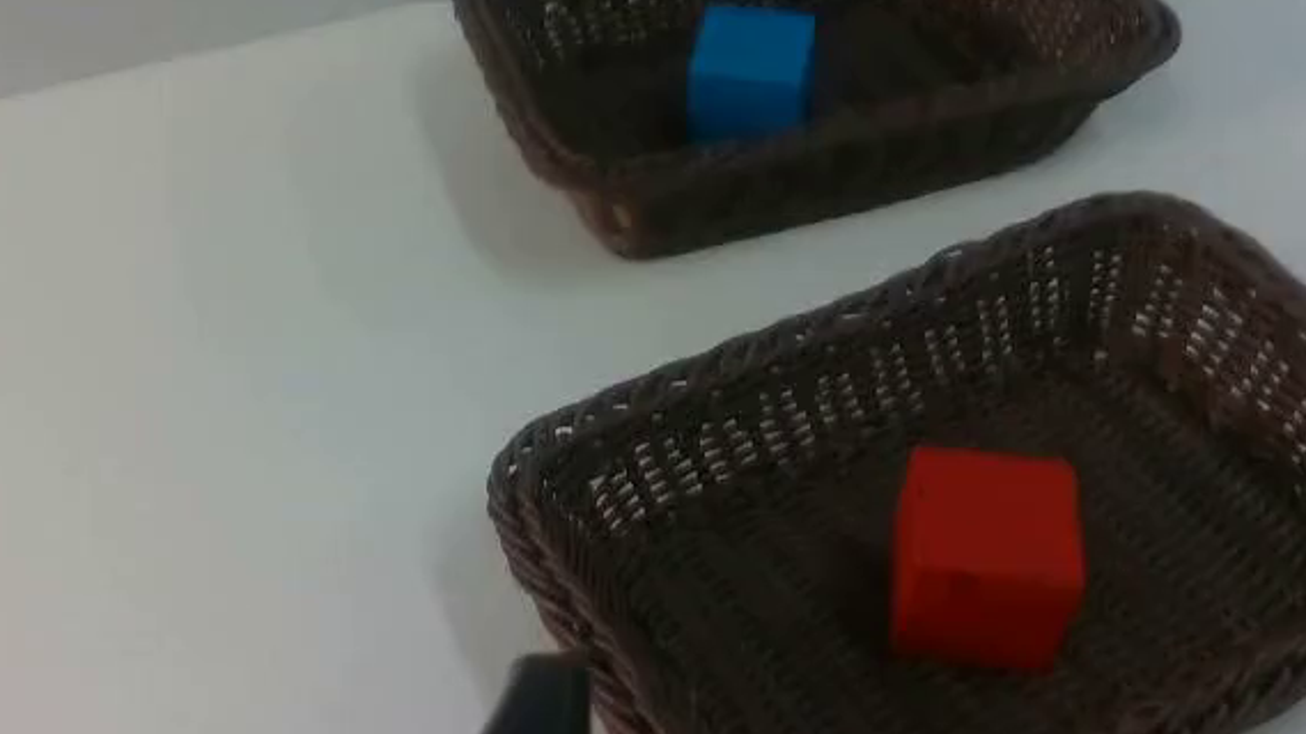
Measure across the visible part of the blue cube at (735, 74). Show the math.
Actual size ≈ 5.4 cm
Endpoints: (687, 74), (813, 74)
Apparent size = 813 − 687 = 126 px
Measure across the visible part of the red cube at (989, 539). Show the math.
Actual size ≈ 6.8 cm
Endpoints: (982, 666), (994, 453)
Apparent size = √((994 − 982)² + (666 − 453)²) = 213 px
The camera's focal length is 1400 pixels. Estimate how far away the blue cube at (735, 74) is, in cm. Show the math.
Distance = focal length × actual size ÷ apparent size = 1400 × 5.4 ÷ 126 = 60.0 cm
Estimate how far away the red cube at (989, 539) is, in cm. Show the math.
Distance = focal length × actual size ÷ apparent size = 1400 × 6.8 ÷ 213 = 44.7 cm
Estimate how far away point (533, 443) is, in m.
0.473
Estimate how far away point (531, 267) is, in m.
0.625
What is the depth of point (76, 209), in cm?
67.3
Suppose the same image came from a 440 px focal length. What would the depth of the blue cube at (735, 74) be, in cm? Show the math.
Distance = focal length × actual size ÷ apparent size = 440 × 5.4 ÷ 126 = 18.9 cm
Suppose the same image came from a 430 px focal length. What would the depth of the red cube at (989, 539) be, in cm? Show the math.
Distance = focal length × actual size ÷ apparent size = 430 × 6.8 ÷ 213 = 13.7 cm
